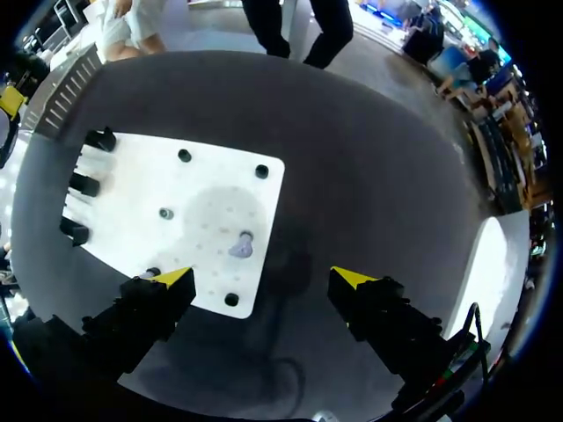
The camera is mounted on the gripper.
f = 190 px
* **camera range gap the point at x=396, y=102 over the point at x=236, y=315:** 0.065 m.
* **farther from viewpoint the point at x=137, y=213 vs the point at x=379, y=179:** The point at x=379, y=179.
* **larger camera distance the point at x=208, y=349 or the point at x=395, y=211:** The point at x=395, y=211.
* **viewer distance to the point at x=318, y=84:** 0.205 m.
